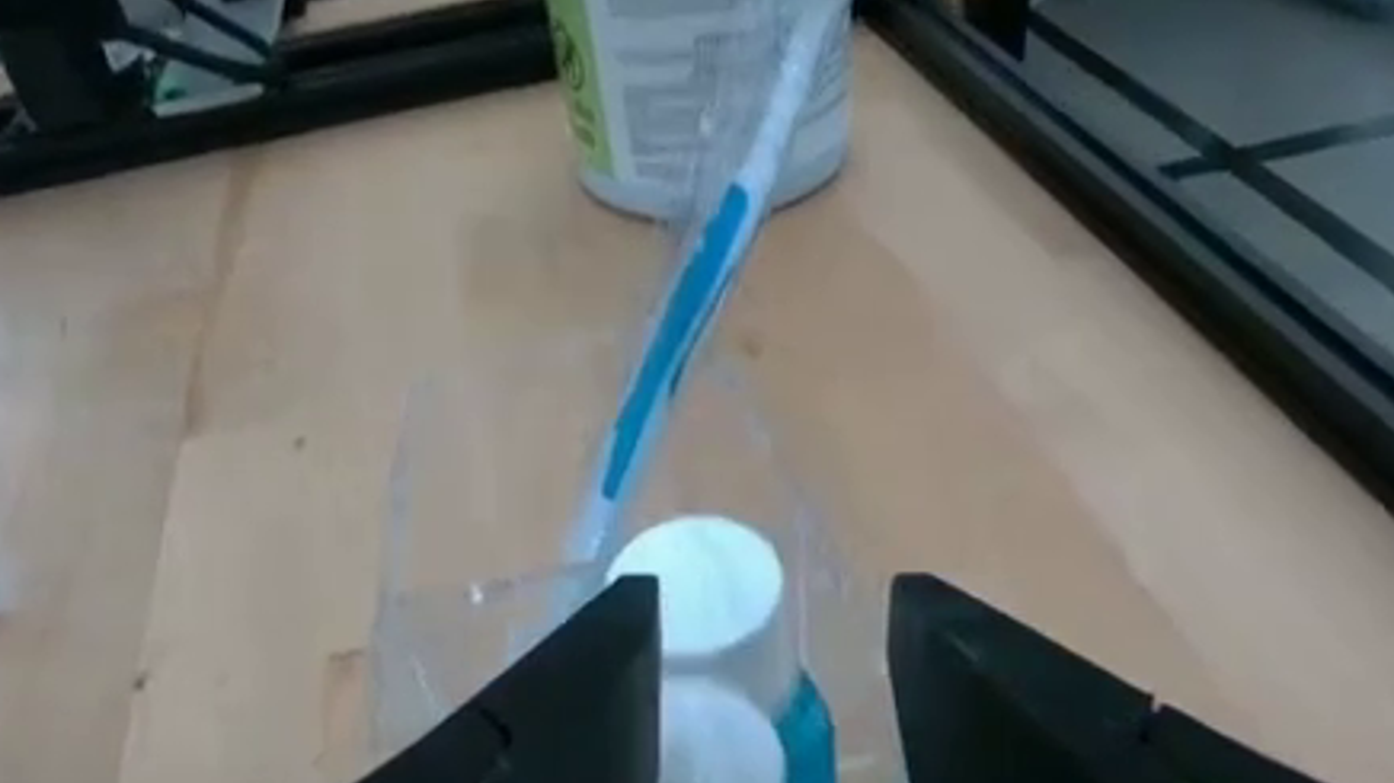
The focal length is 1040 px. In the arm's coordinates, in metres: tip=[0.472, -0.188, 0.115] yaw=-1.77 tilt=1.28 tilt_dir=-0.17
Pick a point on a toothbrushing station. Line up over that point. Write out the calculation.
Toothbrushing station: pixel (711, 599)
Going straight down, the gripper lands at: (777, 692)
Error right in the image ≈ -0.007 m
Error up in the image ≈ 0.009 m
Image right, in the arm's axes = (cos(yaw), sin(yaw)) = (cos(-1.77), sin(-1.77)) = (-0.198, -0.980)
Image up, in the arm's axes = (-sin(yaw), cos(yaw)) = (0.980, -0.198)
Move = error right * image right + error up * image up = -0.007 * (-0.198, -0.980) + 0.009 * (0.980, -0.198) = (0.010, 0.005) m
Target = tip + move = (0.472, -0.188) + (0.010, 0.005) = (0.482, -0.183) m
Length of the move = sqrt(0.010^2 + 0.005^2) = 0.011 m
Lined up before moving (within 0.02 m)? 0.011 < 0.02, so yes
